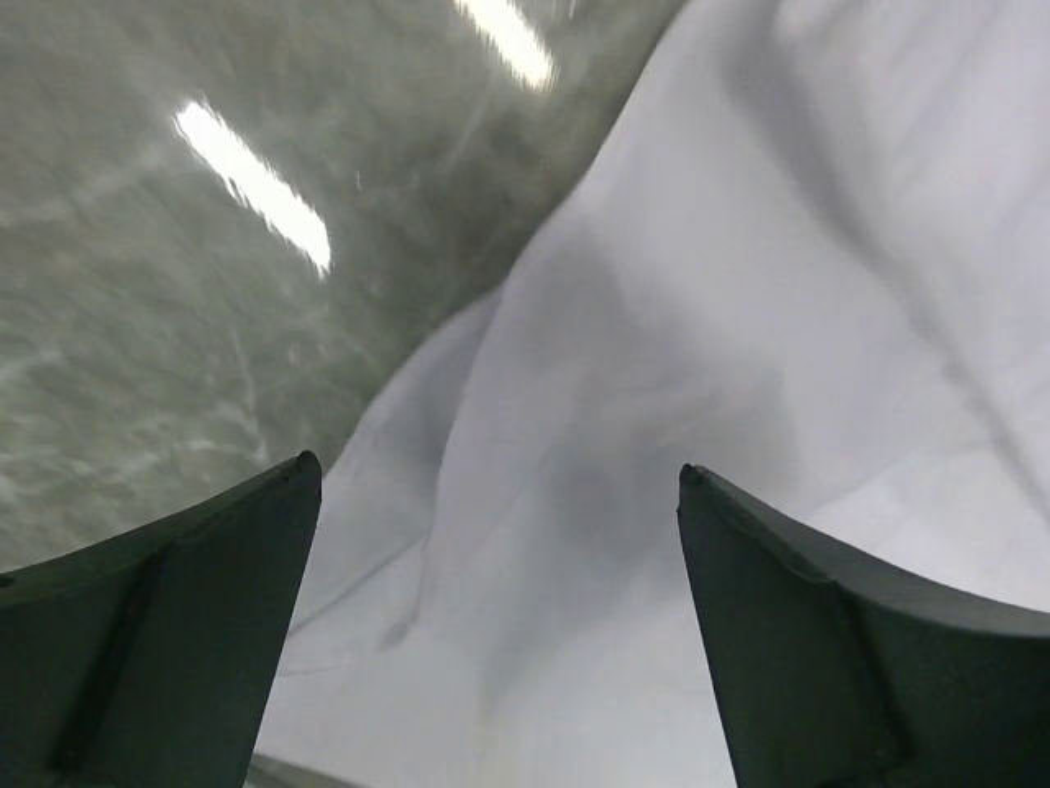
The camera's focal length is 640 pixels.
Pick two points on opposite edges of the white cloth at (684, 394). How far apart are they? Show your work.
True size: about 22.8 cm
Edge pixels: (383, 394), (1036, 394)
Size in the image = 1036 - 383 = 653 px
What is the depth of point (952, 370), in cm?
21.9
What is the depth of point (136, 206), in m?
0.18
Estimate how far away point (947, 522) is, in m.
0.25
